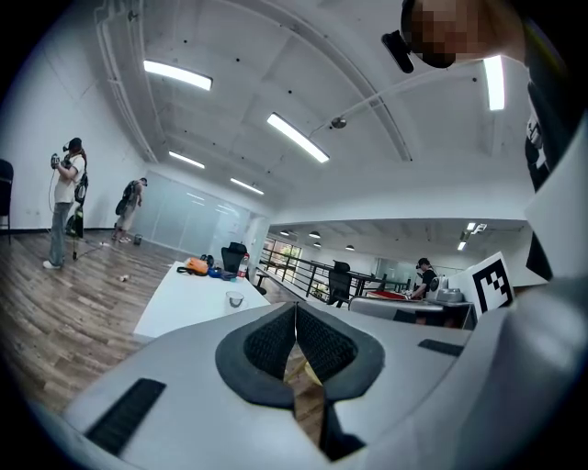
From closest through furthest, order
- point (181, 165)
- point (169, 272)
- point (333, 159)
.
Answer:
1. point (169, 272)
2. point (333, 159)
3. point (181, 165)

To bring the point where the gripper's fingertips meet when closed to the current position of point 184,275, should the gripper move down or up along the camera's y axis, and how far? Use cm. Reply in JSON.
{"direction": "down", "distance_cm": 22.1}

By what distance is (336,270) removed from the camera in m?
1.96

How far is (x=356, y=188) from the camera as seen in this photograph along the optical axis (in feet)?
9.97

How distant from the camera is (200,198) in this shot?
448.5 cm

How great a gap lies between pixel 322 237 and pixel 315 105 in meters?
5.15

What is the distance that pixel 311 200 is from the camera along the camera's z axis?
426.5 cm

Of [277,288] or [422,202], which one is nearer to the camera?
[422,202]

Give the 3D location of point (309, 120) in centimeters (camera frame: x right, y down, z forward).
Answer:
(27.4, -231.3, 237.1)

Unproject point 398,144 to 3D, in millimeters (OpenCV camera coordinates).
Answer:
(1861, -1620, 1920)

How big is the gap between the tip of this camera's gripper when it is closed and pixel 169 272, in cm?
100.2

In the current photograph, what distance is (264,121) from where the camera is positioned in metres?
2.66

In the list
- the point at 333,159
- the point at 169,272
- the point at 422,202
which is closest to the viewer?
the point at 169,272

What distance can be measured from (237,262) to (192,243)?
11.608 feet

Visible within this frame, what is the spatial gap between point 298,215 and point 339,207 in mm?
1652

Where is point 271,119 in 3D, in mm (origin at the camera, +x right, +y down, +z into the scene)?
(-355, -1671, 1682)

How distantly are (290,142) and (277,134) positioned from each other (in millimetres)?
405

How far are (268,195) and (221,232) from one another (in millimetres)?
2551

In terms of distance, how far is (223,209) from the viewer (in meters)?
5.00

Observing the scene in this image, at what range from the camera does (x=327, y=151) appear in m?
3.04

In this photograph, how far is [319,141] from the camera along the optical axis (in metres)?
2.84

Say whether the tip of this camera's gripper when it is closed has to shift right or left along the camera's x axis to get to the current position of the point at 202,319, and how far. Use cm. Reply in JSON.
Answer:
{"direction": "left", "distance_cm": 36.7}

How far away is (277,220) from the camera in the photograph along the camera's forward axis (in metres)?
5.67

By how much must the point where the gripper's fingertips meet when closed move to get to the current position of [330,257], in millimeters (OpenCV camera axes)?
(1514, 1009, 5851)

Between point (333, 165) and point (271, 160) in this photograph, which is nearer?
point (333, 165)

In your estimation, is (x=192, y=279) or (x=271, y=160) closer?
(x=192, y=279)

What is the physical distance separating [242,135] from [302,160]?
1.85m
